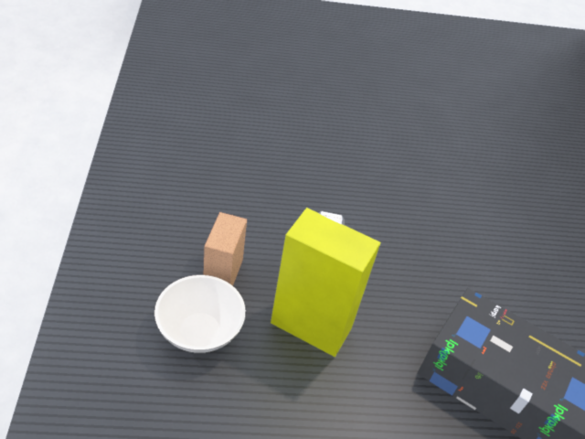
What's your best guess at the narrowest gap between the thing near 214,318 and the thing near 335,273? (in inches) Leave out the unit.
1.3
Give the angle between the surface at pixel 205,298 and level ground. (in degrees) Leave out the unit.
51
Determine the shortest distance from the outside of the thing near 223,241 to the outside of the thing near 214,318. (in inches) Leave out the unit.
0.4
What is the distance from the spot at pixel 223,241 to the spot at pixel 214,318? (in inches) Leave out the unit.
3.6
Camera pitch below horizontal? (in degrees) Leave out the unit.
46
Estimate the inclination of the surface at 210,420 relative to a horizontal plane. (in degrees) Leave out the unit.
0
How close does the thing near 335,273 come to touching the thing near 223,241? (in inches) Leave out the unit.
2.5
